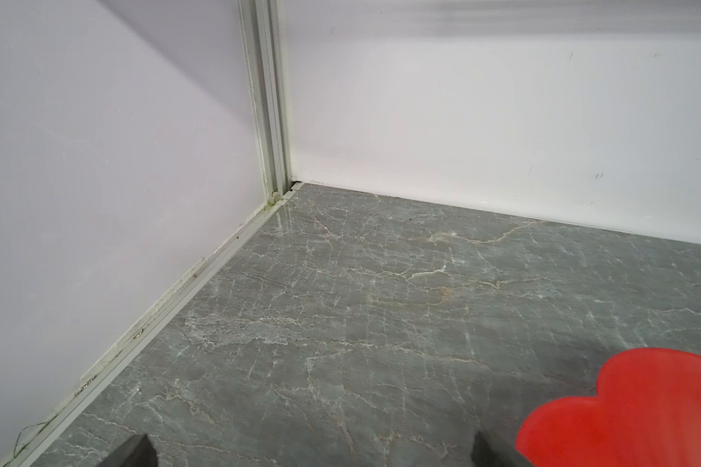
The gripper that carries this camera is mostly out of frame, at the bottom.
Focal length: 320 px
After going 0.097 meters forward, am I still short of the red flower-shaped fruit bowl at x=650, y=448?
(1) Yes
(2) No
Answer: (2) No
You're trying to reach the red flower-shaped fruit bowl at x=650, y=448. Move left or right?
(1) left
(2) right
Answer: (2) right
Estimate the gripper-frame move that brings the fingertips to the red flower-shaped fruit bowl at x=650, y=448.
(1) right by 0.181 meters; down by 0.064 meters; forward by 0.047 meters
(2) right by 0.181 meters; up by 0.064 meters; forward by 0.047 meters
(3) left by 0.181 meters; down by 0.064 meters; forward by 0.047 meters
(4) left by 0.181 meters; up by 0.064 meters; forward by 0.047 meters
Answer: (1) right by 0.181 meters; down by 0.064 meters; forward by 0.047 meters
